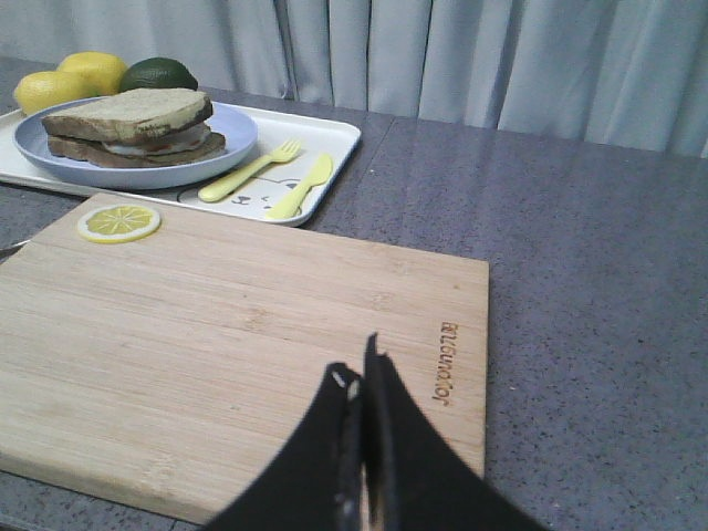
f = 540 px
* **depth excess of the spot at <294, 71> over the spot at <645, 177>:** 134mm
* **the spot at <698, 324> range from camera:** 397mm
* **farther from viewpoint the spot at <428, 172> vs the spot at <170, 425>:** the spot at <428, 172>
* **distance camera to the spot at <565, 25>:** 661mm
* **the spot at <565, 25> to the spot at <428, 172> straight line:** 261mm
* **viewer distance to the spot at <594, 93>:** 699mm
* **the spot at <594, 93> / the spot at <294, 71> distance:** 397mm
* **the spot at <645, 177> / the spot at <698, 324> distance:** 284mm
